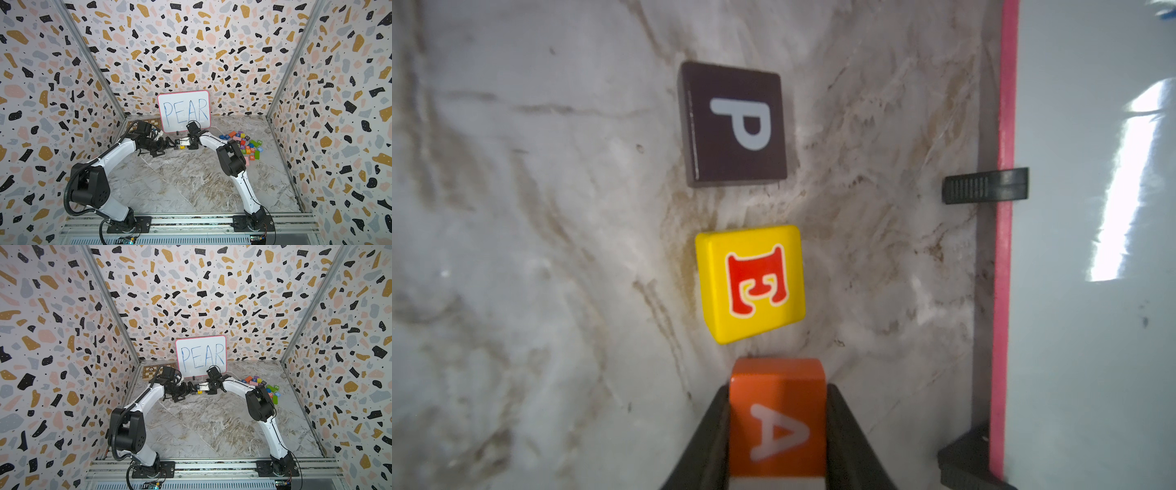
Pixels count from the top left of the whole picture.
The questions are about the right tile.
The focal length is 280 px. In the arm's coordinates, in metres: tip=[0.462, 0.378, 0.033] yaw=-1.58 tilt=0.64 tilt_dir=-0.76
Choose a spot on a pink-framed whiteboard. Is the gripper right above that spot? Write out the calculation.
Pink-framed whiteboard: pixel (1091, 297)
Where the gripper would land: (780, 400)
Gap right in the picture ≈ 0.127 m
Gap up in the picture ≈ 0.030 m
Picture right, in the arm's axes = (cos(yaw), sin(yaw)) = (cos(-1.58), sin(-1.58)) = (-0.009, -1.000)
Picture up, in the arm's axes = (-sin(yaw), cos(yaw)) = (1.000, -0.009)
Move = gap right × picture right + gap up × picture up = 0.127 × (-0.009, -1.000) + 0.030 × (1.000, -0.009) = (0.029, -0.127) m
Target = tip + move = (0.462, 0.378) + (0.029, -0.127) = (0.491, 0.251) m
Length of the move = √(0.029² + (-0.127)²) = 0.130 m
Lined up (within 0.02 m)? 0.130 ≥ 0.02, so no
